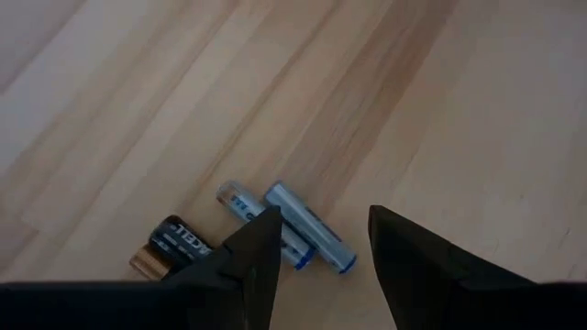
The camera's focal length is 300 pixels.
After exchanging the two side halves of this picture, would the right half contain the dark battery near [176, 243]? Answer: yes
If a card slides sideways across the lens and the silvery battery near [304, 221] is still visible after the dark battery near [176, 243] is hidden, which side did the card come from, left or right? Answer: left
